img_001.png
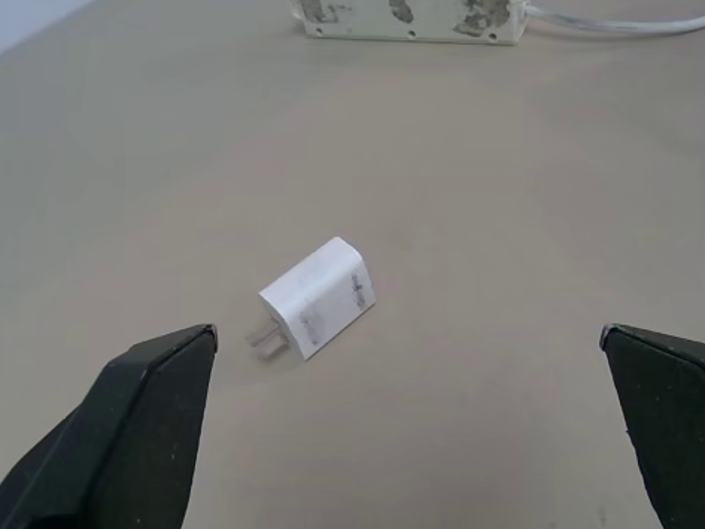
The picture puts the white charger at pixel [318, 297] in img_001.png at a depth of 23.4 centimetres.
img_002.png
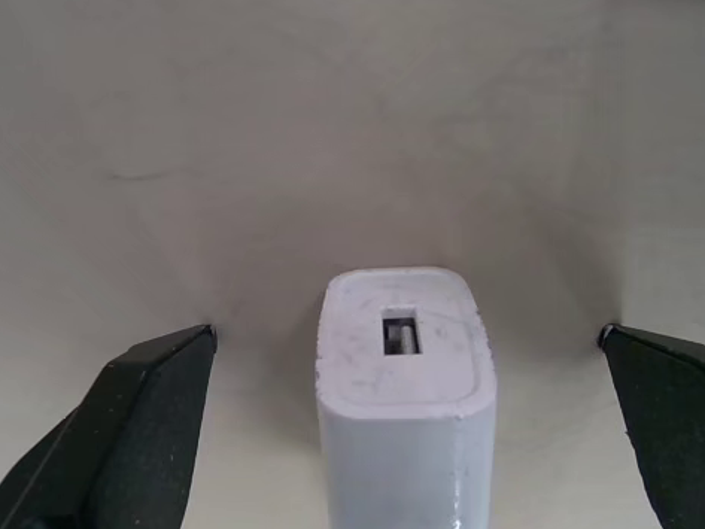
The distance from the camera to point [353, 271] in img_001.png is 23.7 centimetres.
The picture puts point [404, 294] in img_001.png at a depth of 26.8 centimetres.
